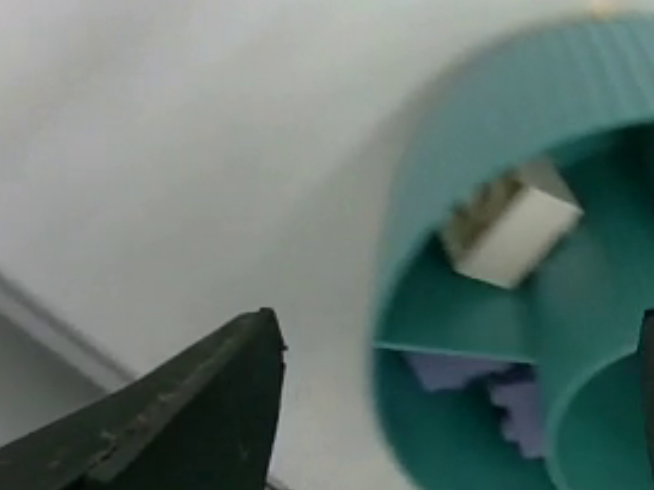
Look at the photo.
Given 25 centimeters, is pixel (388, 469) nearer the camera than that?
No.
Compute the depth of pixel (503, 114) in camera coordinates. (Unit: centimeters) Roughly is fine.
I'd say 22 centimeters.
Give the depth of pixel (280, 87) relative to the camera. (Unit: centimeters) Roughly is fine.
The camera is 30 centimeters from pixel (280, 87).
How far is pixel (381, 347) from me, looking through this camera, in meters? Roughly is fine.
Estimated at 0.23 meters.
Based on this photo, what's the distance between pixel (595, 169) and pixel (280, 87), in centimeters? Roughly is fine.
Best guess: 10 centimeters.
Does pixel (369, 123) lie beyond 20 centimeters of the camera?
Yes.
